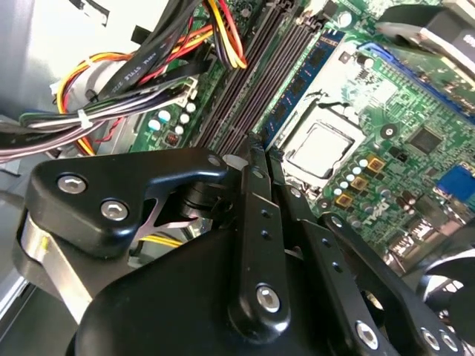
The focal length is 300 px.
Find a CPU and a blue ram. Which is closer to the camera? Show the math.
CPU: pixel (319, 149), depth ≈ 21.0 cm
Blue ram: pixel (305, 73), depth ≈ 16.8 cm
Depths: 16.8 < 21.0
Closer: blue ram
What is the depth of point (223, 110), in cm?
19.3
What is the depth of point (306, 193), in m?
0.230
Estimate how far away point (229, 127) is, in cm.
20.1
